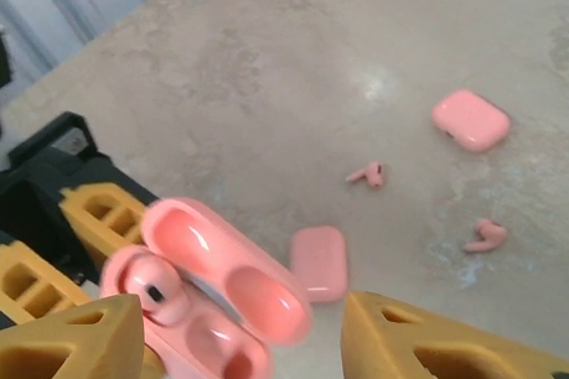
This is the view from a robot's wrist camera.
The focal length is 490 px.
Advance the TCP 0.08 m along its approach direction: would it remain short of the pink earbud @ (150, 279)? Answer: No.
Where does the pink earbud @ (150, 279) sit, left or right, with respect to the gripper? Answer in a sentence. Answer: Relative to my fingers, the pink earbud @ (150, 279) is on my left.
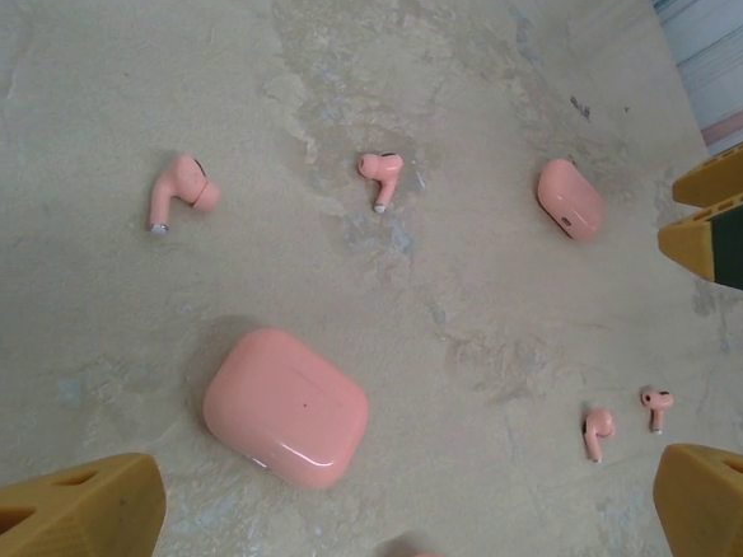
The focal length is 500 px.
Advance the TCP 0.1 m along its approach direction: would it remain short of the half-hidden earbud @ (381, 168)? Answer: Yes.
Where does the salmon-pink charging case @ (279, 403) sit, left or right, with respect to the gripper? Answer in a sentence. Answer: Relative to my fingers, the salmon-pink charging case @ (279, 403) is on my left.
